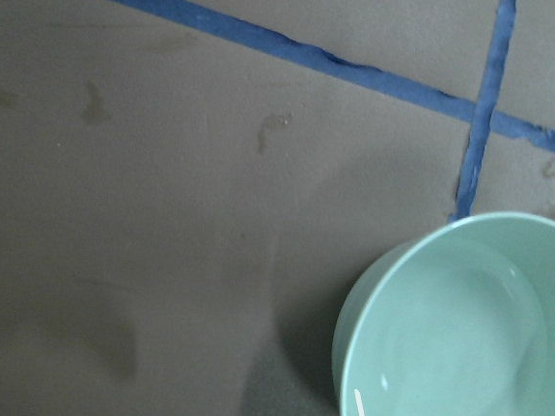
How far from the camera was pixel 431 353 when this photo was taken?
19.4 centimetres

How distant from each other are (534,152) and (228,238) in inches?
5.80

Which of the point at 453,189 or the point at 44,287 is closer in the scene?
the point at 44,287

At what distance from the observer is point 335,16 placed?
0.193 m

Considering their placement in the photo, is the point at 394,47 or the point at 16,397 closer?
the point at 16,397

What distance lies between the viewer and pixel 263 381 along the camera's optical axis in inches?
7.30

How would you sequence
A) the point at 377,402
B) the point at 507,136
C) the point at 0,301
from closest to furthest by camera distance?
the point at 0,301
the point at 377,402
the point at 507,136

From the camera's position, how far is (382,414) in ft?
0.617

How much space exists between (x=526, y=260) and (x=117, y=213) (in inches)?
6.56

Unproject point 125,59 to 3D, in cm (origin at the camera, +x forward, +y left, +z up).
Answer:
(17.6, 6.0, 5.9)

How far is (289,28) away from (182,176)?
7.6 cm

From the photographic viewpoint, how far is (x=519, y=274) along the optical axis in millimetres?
196

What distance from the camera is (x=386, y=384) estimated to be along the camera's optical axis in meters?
0.190

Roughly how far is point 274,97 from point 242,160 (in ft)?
0.097

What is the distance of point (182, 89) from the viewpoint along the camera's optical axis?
180 millimetres

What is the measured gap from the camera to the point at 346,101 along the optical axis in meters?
0.194

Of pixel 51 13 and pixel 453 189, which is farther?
pixel 453 189

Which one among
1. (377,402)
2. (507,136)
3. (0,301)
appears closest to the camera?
(0,301)

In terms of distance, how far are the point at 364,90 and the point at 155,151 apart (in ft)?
0.302

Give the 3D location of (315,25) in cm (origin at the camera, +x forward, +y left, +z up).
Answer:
(19.1, -1.6, 7.7)

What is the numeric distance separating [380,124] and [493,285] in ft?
0.284

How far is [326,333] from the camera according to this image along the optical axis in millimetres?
191

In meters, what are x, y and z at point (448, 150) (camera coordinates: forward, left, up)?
(0.203, -0.076, 0.026)
